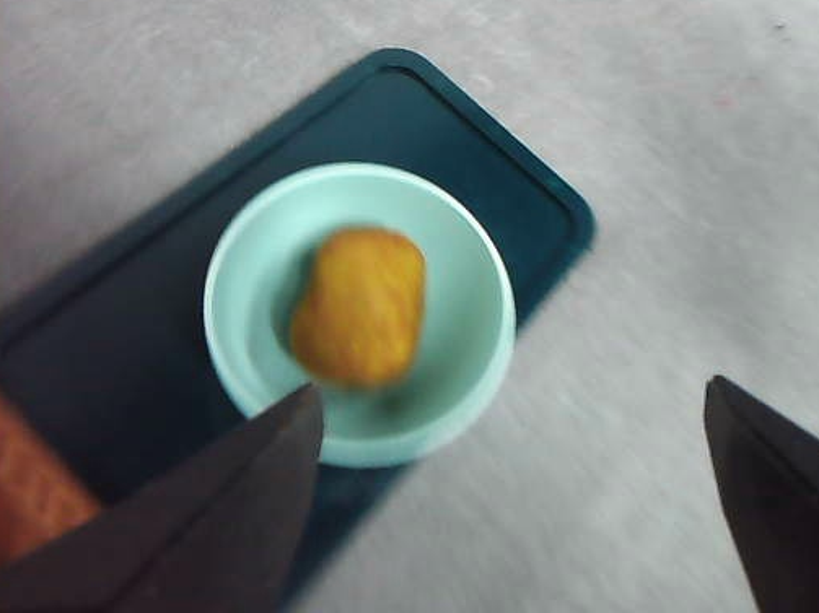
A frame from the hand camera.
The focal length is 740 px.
Prompt: The gripper stays where it is. In which sideways direction in the picture should the golden-brown fruit at (359, 313) be moved to line up with it?
Response: right

Prompt: Looking through the camera, how would the mint-green bowl at (448, 384) have to move, left/right, up/down and forward/back, to end up at the golden-brown fruit at (359, 313)? Answer in inches. Use signs: + is right and up and forward.
Response: [-1.4, +1.3, -0.5]

